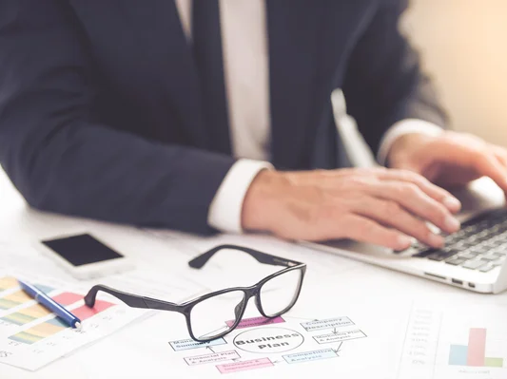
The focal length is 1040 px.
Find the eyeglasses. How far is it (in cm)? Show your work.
Position in the image: (225, 301)
Edges: (87, 305), (302, 284)
Size in pixels = √((302 - 87)² + (305 - 284)²) = 216 px
True size ≈ 17.8 cm
Distance = focal length × true size / size in pixels = 1040 × 17.8 / 216 = 85.7 cm
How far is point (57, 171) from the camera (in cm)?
109.4
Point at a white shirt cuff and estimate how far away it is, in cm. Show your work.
Position in the image: (233, 195)
Edges: (217, 229), (251, 160)
Size in pixels = √((251 - 217)² + (229 - 160)²) = 77 px
True size ≈ 7.7 cm
Distance = focal length × true size / size in pixels = 1040 × 7.7 / 77 = 104.0 cm
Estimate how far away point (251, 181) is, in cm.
104.8
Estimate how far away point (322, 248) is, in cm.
99.6
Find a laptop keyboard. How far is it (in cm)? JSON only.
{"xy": [477, 242], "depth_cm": 97.8}
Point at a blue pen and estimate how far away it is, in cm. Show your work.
Position in the image: (50, 305)
Edges: (18, 280), (80, 327)
Size in pixels = √((80 - 18)² + (327 - 280)²) = 78 px
True size ≈ 6.3 cm
Distance = focal length × true size / size in pixels = 1040 × 6.3 / 78 = 84.0 cm
